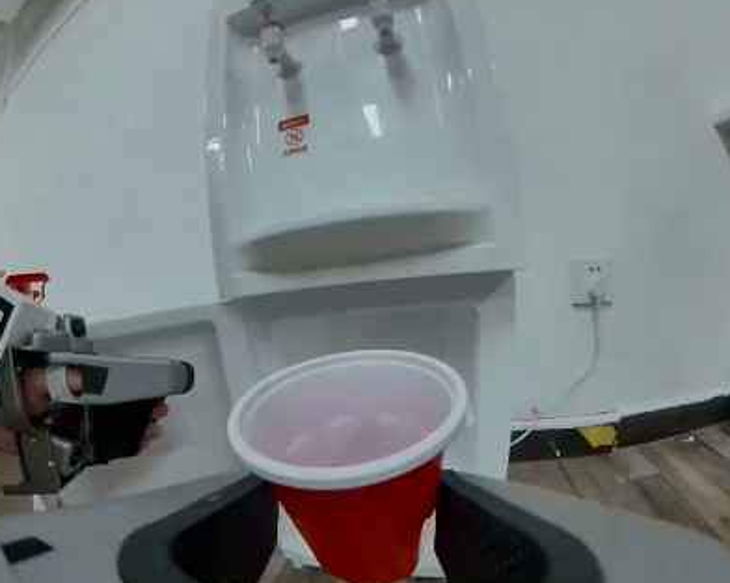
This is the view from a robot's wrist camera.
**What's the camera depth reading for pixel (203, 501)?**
61 millimetres

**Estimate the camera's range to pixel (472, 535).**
66 millimetres

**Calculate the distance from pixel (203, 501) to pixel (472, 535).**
85 millimetres

